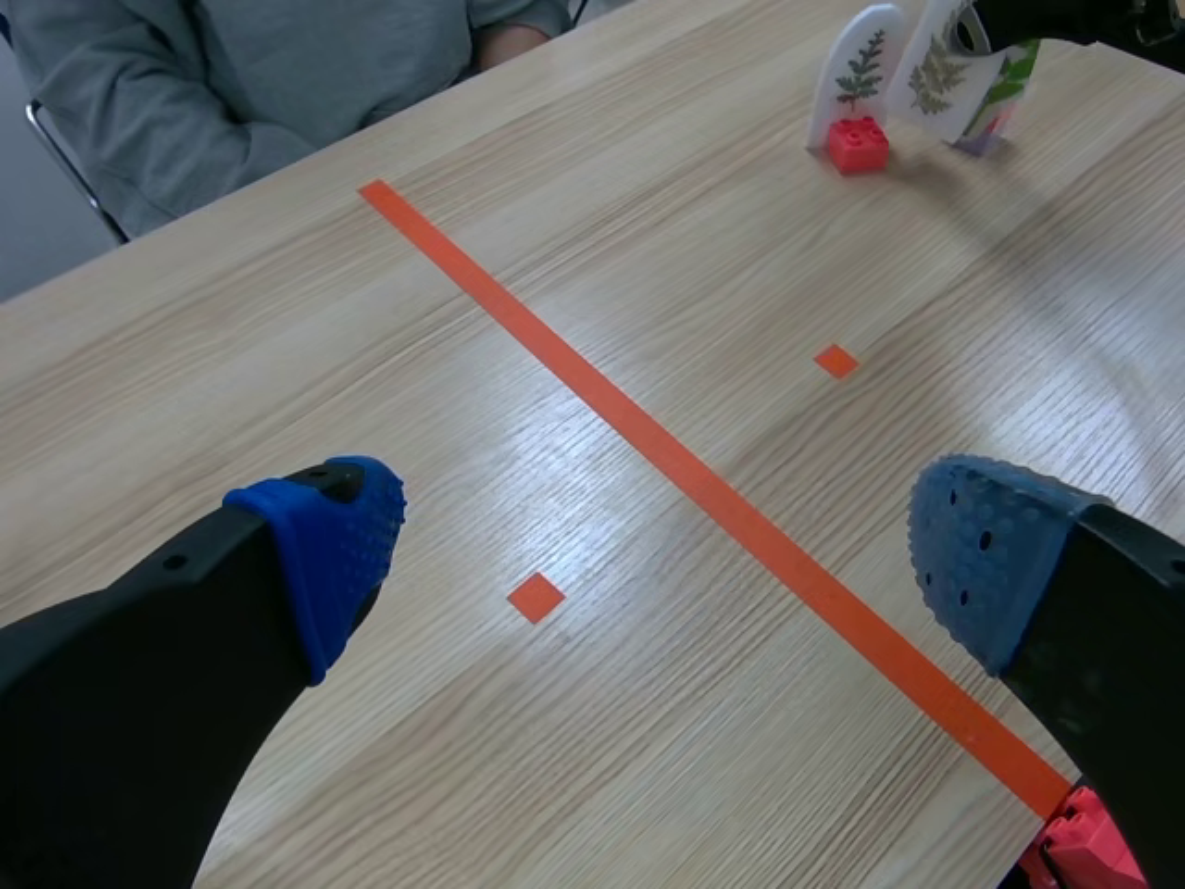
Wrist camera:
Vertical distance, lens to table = 13 inches
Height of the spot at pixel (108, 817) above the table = 10 inches
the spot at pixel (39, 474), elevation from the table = 0 inches
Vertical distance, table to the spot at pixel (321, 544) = 10 inches
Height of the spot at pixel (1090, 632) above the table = 10 inches
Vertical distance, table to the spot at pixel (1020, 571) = 10 inches
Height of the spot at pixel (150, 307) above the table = 0 inches
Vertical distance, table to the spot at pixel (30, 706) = 11 inches
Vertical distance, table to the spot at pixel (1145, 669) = 10 inches
